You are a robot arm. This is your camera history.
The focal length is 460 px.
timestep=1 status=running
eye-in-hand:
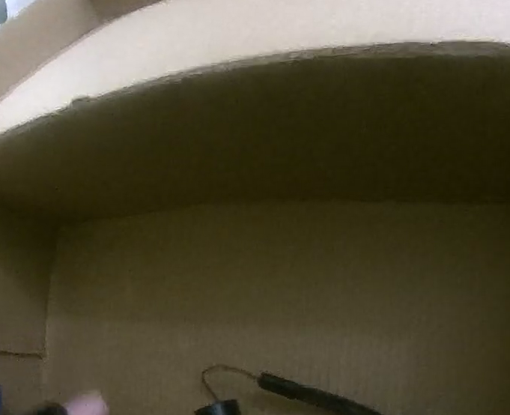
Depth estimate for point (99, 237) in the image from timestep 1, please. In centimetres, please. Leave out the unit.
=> 25.7
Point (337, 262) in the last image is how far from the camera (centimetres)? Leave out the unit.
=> 19.4
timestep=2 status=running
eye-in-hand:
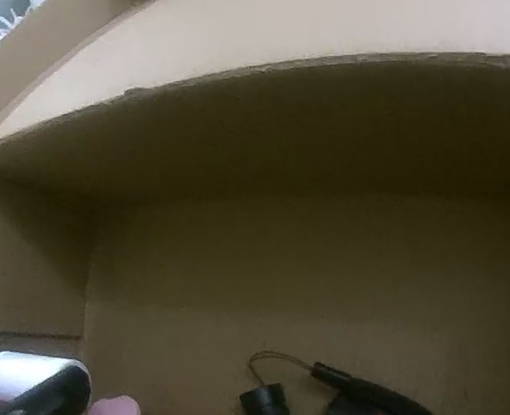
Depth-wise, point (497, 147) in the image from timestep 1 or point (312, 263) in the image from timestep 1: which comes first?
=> point (497, 147) in the image from timestep 1
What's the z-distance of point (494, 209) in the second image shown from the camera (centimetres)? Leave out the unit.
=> 17.9
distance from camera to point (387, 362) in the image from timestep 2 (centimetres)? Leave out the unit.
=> 18.0
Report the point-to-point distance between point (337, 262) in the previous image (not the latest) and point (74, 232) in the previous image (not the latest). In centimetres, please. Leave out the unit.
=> 16.3
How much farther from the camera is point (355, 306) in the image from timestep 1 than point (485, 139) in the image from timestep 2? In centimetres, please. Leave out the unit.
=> 5.3
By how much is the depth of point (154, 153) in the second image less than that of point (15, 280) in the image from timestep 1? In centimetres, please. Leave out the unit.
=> 5.5
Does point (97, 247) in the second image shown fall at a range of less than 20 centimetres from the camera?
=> No
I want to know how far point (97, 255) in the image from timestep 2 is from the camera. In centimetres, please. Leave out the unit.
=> 27.2
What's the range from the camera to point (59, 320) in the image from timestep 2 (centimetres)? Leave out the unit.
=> 24.8
